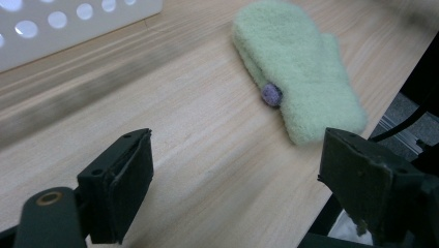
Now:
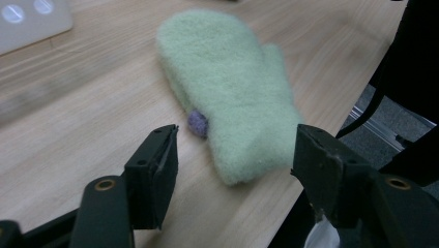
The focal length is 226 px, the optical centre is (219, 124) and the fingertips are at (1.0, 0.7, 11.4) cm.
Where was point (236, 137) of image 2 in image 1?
[307, 106]
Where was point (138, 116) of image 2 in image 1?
[220, 86]
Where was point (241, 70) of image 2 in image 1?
[308, 53]
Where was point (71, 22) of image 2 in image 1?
[162, 6]
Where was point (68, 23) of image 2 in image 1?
[160, 7]
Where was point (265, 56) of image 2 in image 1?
[324, 43]
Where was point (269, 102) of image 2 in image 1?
[331, 81]
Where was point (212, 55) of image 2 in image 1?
[283, 39]
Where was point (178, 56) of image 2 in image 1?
[255, 38]
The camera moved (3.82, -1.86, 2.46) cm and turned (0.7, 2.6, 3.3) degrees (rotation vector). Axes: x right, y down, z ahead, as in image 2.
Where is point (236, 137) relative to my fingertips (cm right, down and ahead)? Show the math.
In image 1: (307, 106)
Lens distortion: small
Without the rotation = (307, 106) rotated by (-0.7, -2.6, -3.3) degrees = (294, 104)
Disparity in x = 294 - 236 = 58 px
Pixels from centre = 294 - 219 = 75 px
Depth = (focal length * move right - pixels from centre * move ahead) / disparity = (226 * 3.82 - 75 * 2.46) / 58 = (863.32 - 184.5) / 58 = 678.82 / 58 = 11.7 cm
Right of the camera = (x - centre x) * depth / focal length = (236 - 219) * 11.7 / 226 = 0.9 cm
Down from the camera = (y - centre y) * depth / focal length = (137 - 124) * 11.7 / 226 = 0.7 cm
From the fingertips = (right, down, depth) - fingertips = (0.9, 0.7, 11.7) - (1.0, 0.7, 11.4) = (-0.1, 0.0, 0.3) cm
Between the fingers? yes
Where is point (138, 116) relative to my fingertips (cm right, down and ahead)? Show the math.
In image 1: (220, 86)
Lens distortion: small
Without the rotation = (220, 86) rotated by (-0.7, -2.6, -3.3) degrees = (208, 89)
Disparity in x = 208 - 138 = 70 px
Pixels from centre = 208 - 219 = -11 px
Depth = (focal length * move right - pixels from centre * move ahead) / disparity = (226 * 3.82 - (-11) * 2.46) / 70 = (863.32 - (-27.06)) / 70 = 890.38 / 70 = 12.7 cm
Right of the camera = (x - centre x) * depth / focal length = (138 - 219) * 12.7 / 226 = -4.6 cm
Down from the camera = (y - centre y) * depth / focal length = (116 - 124) * 12.7 / 226 = -0.4 cm
From the fingertips = (right, down, depth) - fingertips = (-4.6, -0.4, 12.7) - (1.0, 0.7, 11.4) = (-5.6, -1.1, 1.3) cm
Between the fingers? no
